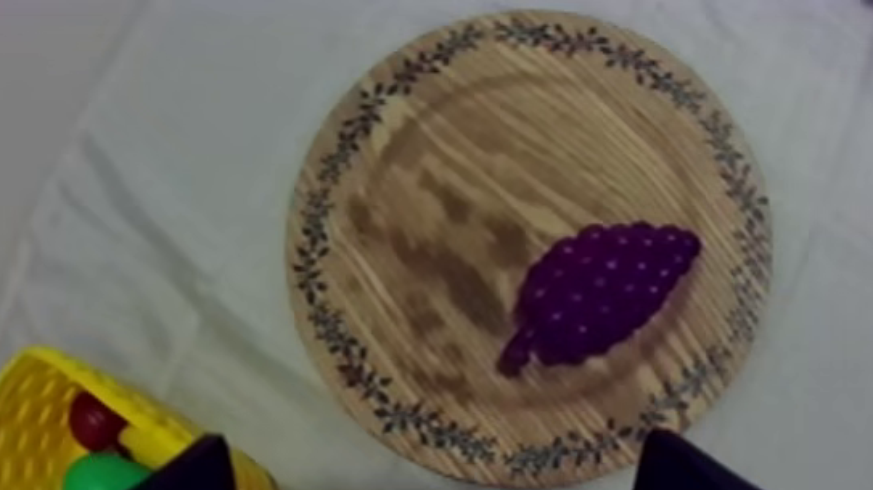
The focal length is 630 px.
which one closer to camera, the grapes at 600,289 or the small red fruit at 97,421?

the grapes

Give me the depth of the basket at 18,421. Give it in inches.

~15.5 in

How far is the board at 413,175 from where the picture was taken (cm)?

~42.8 cm

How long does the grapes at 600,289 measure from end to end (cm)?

~14.2 cm

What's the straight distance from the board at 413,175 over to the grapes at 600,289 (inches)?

~6.1 in

